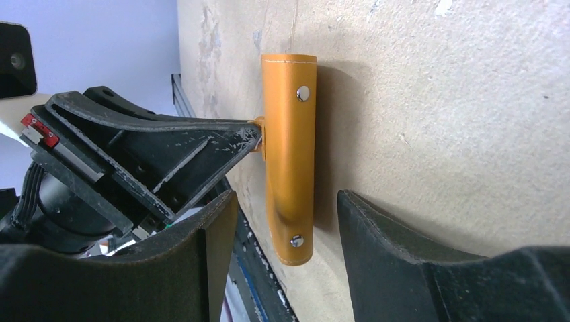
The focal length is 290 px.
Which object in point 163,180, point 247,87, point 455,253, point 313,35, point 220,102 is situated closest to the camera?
point 455,253

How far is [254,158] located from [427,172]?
177mm

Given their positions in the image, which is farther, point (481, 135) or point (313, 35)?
point (313, 35)

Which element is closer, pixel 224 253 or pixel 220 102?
pixel 224 253

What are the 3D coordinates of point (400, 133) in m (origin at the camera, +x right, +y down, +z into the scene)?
(0.043, -0.013, 0.114)

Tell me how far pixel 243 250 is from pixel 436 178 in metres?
0.261

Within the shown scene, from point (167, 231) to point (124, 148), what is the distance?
4.85 inches

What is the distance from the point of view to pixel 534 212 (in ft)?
0.256

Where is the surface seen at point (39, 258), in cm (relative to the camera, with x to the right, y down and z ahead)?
(-3.1, 1.2, 3.6)

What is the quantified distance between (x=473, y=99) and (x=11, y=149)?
71.4 cm

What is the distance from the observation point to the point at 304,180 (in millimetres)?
142

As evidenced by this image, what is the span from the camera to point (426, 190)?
0.352 feet

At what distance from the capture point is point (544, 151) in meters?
0.074

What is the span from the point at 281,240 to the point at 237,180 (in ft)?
0.581

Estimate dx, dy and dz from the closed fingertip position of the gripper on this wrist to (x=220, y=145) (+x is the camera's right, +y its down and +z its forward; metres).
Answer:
(-0.044, -0.028, 0.042)

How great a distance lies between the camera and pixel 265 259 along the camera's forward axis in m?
0.279

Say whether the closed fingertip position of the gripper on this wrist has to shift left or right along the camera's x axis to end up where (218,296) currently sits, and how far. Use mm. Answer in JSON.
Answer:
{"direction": "left", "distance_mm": 25}

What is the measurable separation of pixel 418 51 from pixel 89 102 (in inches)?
7.25

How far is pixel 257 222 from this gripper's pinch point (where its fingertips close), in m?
0.143

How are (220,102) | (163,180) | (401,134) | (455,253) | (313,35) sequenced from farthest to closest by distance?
(220,102) → (163,180) → (313,35) → (401,134) → (455,253)

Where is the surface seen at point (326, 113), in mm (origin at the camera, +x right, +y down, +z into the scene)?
(19, -28, 155)

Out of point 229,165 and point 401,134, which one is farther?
point 229,165

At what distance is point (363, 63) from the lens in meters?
0.125

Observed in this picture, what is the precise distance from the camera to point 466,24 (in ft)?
0.282

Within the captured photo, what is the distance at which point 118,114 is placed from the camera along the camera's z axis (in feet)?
0.597

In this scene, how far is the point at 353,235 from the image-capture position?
11.5cm

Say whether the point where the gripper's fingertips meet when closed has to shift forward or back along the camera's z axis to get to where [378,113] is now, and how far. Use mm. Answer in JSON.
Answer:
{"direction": "back", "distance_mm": 27}
